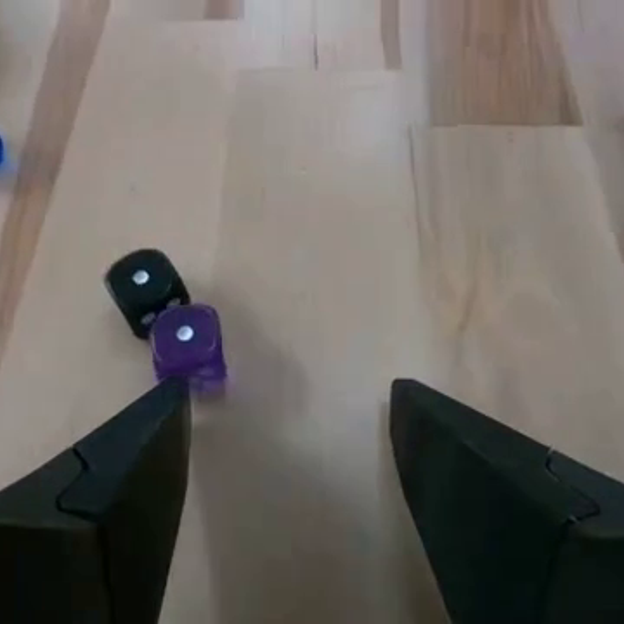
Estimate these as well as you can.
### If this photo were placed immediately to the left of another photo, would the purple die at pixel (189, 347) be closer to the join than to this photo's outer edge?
No

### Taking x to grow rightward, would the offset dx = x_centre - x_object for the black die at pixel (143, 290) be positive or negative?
Positive

